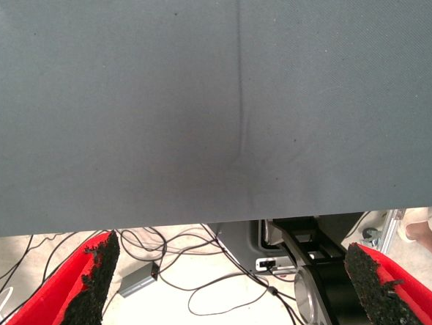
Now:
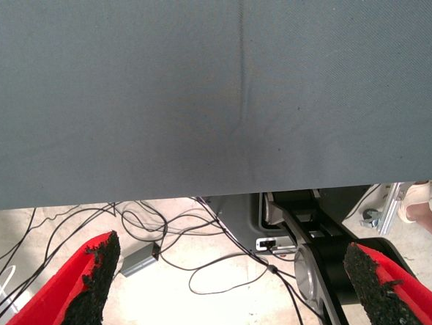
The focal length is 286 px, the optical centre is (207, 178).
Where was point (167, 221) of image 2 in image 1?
[166, 241]
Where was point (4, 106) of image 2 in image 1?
[14, 138]
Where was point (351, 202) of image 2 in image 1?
[351, 221]
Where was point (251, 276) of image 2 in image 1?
[251, 296]
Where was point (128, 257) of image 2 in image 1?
[127, 277]
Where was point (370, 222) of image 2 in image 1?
[370, 241]
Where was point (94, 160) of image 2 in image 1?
[98, 189]
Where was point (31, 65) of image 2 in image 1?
[41, 101]
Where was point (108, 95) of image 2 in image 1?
[113, 129]
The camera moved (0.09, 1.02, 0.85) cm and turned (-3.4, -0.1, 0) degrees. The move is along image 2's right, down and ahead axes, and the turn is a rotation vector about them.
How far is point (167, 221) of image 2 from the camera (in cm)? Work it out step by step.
Same point in image 1: (166, 241)
Lens distortion: small
With the camera's turn undone = (166, 241) rotated by (3.4, 0.1, 0) degrees = (167, 223)
Shift in y = 223 - 221 = 2 px, too small to triangulate
Estimated depth ~ 136.8 cm
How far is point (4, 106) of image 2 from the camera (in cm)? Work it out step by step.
Same point in image 1: (14, 138)
Lens distortion: small
With the camera's turn undone = (14, 138) rotated by (3.4, 0.1, 0) degrees = (13, 121)
Shift in y = 121 - 106 = 15 px
Pixels from centre = 121 - 178 = -57 px
Depth = (focal length * move down - pixels from centre * move ahead) / shift = (286 * 1.02 - (-57) * 0.85) / 15 = (291.72 - (-48.45)) / 15 = 340.17 / 15 = 22.7 cm
